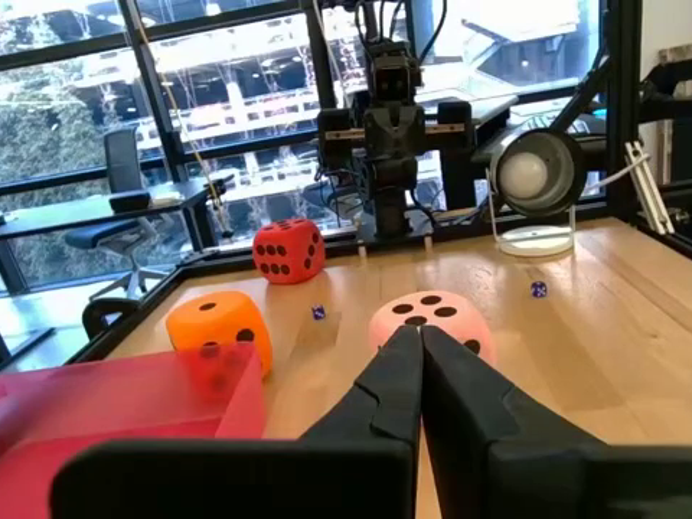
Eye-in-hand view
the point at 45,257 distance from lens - 3.7 m
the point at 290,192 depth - 3.5 m
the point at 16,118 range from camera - 3.5 m
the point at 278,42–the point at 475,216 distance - 2.9 m
